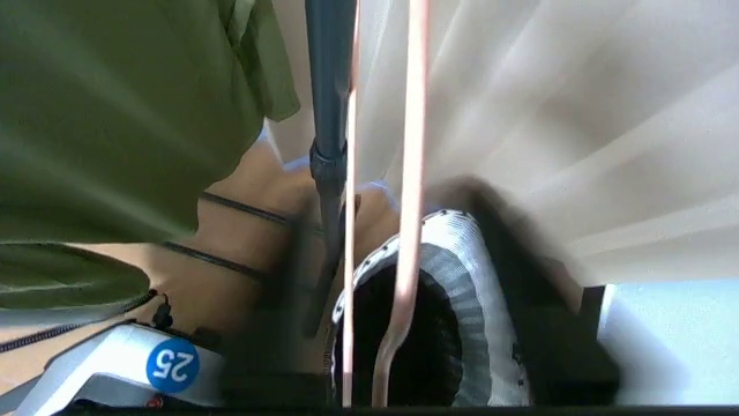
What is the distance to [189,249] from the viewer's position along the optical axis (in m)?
1.010

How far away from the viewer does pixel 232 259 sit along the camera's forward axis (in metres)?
1.019

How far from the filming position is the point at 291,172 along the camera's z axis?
1.074m

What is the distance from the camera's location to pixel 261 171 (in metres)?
1.061

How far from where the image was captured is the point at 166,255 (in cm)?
99.8

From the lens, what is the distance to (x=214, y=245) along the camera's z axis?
1019 millimetres

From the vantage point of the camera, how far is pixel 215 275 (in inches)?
39.57
